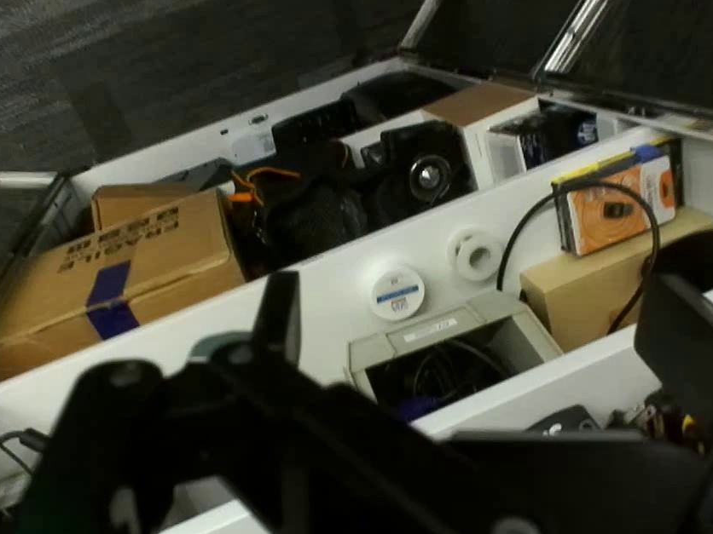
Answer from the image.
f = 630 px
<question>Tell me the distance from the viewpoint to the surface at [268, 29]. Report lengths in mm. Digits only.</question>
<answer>1611</answer>
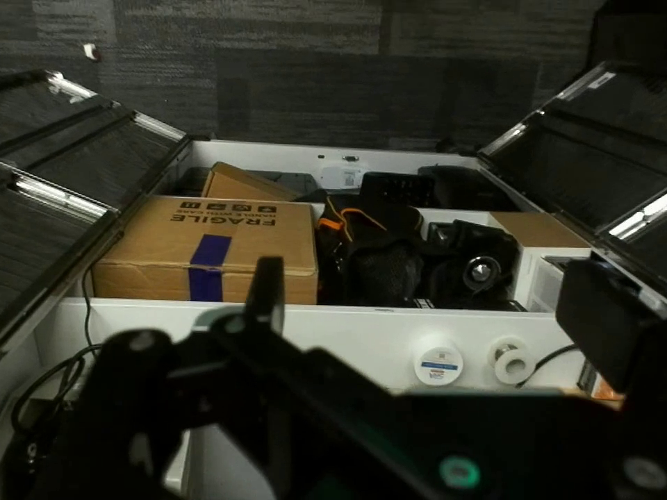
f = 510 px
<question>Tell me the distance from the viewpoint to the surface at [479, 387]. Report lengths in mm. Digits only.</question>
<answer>706</answer>
